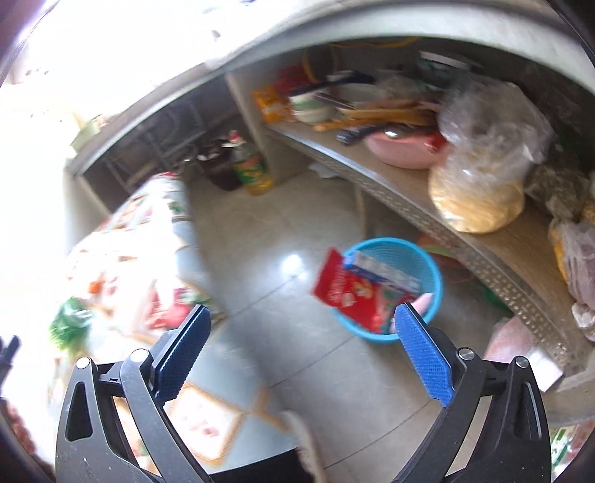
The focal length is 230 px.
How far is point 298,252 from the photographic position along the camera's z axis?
860mm

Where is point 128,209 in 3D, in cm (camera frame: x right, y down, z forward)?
(-51.0, -10.3, 51.9)

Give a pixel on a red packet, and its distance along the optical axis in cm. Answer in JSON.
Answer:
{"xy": [350, 294], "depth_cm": 48.8}

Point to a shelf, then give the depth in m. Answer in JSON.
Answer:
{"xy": [483, 238], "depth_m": 0.293}

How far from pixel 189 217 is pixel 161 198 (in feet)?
0.34

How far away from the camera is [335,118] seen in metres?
0.64

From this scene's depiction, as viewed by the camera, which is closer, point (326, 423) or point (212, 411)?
point (212, 411)

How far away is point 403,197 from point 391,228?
39.4 centimetres

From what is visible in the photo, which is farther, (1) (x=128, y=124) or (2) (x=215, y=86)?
(2) (x=215, y=86)

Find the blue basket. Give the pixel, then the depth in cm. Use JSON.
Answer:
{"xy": [433, 268], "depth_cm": 44.3}

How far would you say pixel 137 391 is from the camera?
0.145ft

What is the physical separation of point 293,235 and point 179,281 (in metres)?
0.67

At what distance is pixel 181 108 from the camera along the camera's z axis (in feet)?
3.46

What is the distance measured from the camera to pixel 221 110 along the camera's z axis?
4.011 feet

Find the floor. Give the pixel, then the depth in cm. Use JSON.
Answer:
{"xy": [260, 242], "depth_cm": 95.5}

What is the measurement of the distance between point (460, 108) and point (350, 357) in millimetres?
618

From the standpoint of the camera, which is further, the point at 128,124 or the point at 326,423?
the point at 128,124

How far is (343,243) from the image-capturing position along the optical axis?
0.83 metres

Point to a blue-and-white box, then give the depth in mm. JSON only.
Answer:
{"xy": [383, 273], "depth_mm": 494}

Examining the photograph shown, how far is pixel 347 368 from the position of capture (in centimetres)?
55.5

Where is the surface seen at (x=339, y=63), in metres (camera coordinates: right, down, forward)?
(0.172, -0.876, 0.839)

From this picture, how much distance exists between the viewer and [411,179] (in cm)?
42.4
